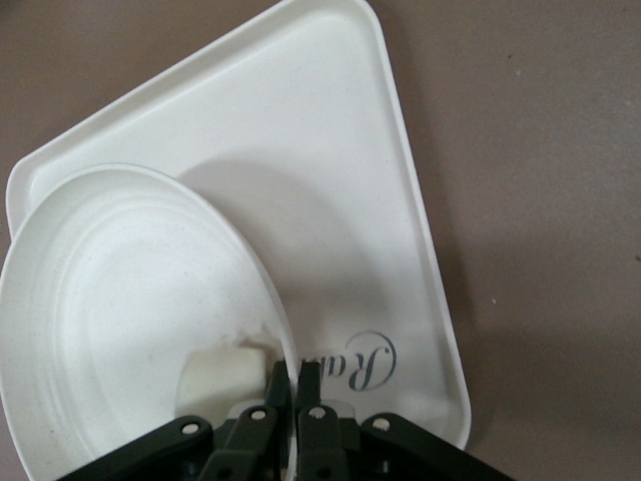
**How far away from the viewer does the tray at (x=331, y=170) sit?**
Around 0.180 meters

**Give a pixel on a plate, and its distance along the optical axis in metres.**
(x=111, y=300), 0.210 meters

**Camera distance of the spot at pixel (x=26, y=357)?**
Around 0.207 meters

**Ranking the spot at pixel (x=150, y=178) and the spot at pixel (x=206, y=42) by distance from the camera, which comes out farther?**
The spot at pixel (x=206, y=42)

